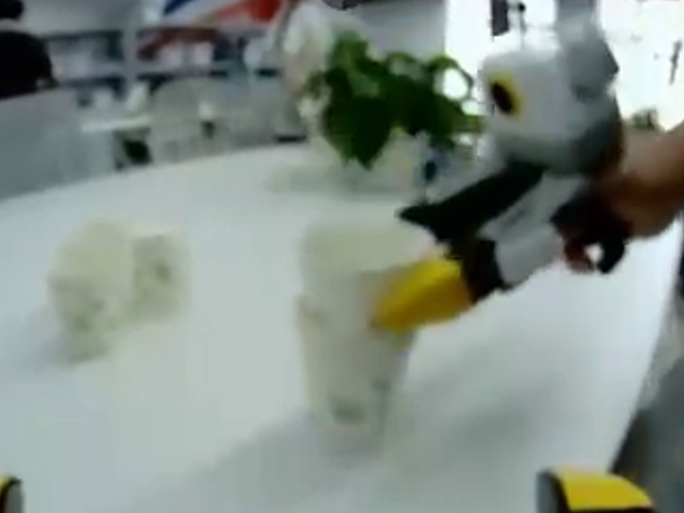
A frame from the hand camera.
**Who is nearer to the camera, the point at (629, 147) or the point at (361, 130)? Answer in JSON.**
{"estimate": "point at (629, 147)"}

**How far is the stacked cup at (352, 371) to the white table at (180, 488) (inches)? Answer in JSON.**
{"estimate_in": 4.9}

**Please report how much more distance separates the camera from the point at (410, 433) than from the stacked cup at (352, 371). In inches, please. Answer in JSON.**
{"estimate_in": 1.9}

